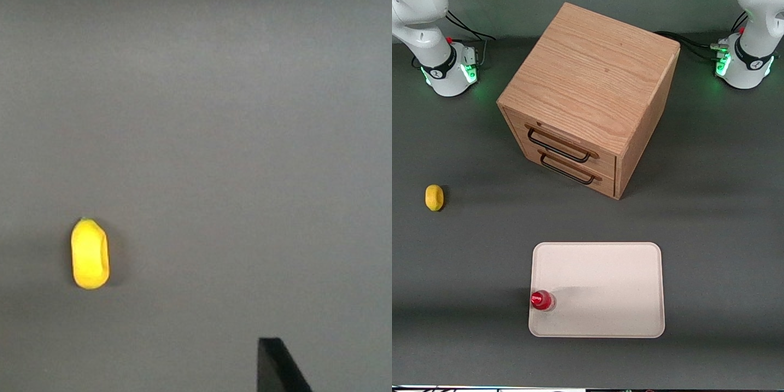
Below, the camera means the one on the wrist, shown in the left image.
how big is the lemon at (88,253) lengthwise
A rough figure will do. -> Approximately 86 mm.
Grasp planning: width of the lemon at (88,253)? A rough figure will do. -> Approximately 48 mm.
